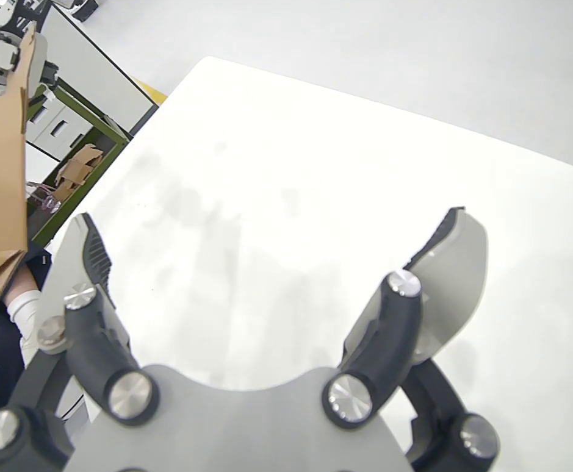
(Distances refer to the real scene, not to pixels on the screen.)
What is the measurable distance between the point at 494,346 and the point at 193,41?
2.53m

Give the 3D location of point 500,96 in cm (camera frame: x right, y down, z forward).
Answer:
(73.8, -47.4, 96.8)

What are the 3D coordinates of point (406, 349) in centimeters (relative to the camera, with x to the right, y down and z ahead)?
(2.7, 2.6, 7.1)

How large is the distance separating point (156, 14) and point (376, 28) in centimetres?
254.7

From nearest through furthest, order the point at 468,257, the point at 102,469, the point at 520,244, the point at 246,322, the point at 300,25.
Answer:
the point at 102,469, the point at 468,257, the point at 520,244, the point at 246,322, the point at 300,25

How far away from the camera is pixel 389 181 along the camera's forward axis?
0.34 meters

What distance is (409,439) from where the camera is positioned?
0.26 m

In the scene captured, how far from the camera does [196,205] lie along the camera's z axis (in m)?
0.47

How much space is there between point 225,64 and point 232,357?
587mm

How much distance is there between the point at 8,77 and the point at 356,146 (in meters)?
0.38

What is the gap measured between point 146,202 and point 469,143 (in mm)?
514

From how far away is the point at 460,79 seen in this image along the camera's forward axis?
105.4 cm

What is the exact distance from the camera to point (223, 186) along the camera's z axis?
0.46m

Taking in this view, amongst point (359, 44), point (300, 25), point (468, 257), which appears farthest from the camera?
point (300, 25)

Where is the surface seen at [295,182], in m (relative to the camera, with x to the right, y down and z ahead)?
(0.011, -0.075, 0.402)

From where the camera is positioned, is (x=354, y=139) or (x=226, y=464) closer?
(x=226, y=464)

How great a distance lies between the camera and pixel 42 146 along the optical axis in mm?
1391

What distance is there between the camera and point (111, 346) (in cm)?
6.8

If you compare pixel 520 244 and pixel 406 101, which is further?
pixel 406 101

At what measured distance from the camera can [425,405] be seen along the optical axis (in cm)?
8.6

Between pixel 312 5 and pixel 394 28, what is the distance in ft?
2.10

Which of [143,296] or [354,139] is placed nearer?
[354,139]

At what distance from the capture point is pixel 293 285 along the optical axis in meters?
0.35
